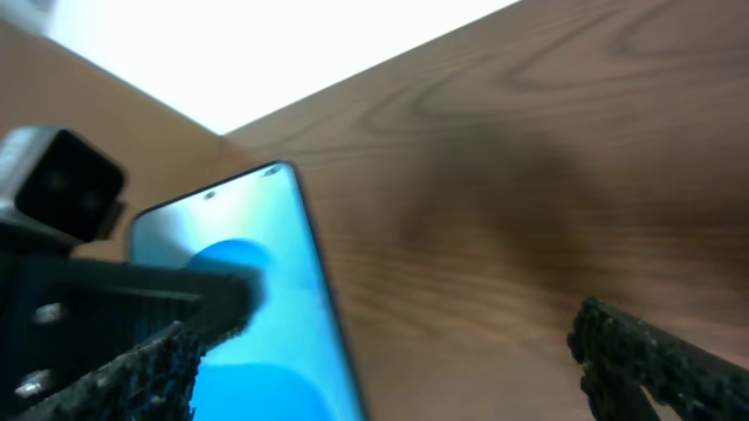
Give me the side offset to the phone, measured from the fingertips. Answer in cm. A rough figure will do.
left: 3 centimetres

